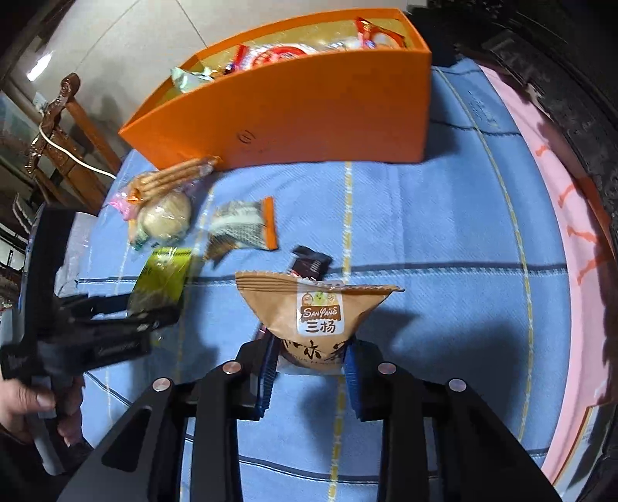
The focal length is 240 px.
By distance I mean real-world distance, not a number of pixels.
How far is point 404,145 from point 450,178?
0.053 meters

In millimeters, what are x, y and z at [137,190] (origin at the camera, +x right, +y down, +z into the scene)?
(-176, -73, 187)

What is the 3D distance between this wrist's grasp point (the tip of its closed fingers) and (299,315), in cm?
4.0

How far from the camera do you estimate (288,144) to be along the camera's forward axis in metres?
0.202

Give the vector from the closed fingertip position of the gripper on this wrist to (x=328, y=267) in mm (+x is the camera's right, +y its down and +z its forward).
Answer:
(12, -32, 51)

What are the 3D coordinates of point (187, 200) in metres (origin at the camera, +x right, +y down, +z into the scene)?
(-0.135, -0.068, 0.230)

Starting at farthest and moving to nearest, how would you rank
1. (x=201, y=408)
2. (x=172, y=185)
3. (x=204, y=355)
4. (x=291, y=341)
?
1. (x=172, y=185)
2. (x=204, y=355)
3. (x=291, y=341)
4. (x=201, y=408)

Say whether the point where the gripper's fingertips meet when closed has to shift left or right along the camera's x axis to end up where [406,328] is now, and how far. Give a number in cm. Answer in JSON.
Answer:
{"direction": "right", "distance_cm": 6.5}

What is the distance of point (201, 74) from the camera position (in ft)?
0.876

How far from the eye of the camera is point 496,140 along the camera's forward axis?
177mm

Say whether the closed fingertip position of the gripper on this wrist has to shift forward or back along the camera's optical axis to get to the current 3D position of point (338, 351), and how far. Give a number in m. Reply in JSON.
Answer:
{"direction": "back", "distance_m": 0.037}

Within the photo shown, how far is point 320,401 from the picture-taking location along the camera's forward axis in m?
0.149

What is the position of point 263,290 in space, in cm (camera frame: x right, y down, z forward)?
(-1.9, 1.2, 9.7)

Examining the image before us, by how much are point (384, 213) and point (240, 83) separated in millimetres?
156

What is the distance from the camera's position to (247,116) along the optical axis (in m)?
0.171

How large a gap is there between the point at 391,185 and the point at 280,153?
110 mm

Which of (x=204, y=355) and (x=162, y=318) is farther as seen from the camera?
(x=204, y=355)

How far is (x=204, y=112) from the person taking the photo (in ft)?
0.546

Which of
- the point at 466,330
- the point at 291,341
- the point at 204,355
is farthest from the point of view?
the point at 204,355

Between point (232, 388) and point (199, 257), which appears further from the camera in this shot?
point (199, 257)

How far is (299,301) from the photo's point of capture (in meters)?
0.094

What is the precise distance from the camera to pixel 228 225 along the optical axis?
191 millimetres

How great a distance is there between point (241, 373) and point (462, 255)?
0.553ft

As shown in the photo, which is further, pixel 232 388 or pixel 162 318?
pixel 162 318

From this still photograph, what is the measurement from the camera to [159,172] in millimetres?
196

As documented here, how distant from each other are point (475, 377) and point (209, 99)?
0.299m

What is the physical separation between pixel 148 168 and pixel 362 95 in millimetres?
380
